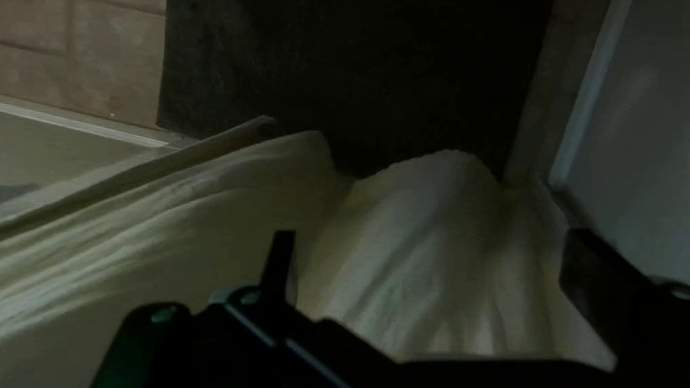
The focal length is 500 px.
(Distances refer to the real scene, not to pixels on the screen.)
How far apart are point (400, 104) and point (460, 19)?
0.733ft

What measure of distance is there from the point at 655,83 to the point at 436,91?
1.500 ft

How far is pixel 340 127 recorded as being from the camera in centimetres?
119.0

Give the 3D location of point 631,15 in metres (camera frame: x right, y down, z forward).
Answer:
(0.533, -0.333, 0.920)

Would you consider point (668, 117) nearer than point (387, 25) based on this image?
Yes

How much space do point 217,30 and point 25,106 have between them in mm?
564

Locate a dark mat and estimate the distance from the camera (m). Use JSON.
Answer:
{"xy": [343, 58], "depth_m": 1.134}

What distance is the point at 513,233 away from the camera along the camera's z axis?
622 millimetres

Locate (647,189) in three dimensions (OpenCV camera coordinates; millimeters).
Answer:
(424, -7, 700)

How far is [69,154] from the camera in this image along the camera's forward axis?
102.4 cm

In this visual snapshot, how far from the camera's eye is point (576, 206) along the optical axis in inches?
37.96

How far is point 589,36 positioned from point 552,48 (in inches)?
2.93

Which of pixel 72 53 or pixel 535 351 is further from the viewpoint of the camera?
pixel 72 53

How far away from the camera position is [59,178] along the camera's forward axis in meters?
0.900

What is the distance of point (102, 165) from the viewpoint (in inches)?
39.27

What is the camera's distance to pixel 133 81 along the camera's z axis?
124.0cm

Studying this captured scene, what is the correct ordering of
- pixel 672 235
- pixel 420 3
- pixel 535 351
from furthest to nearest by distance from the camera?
pixel 420 3, pixel 672 235, pixel 535 351

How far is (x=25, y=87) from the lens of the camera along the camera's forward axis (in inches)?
51.11
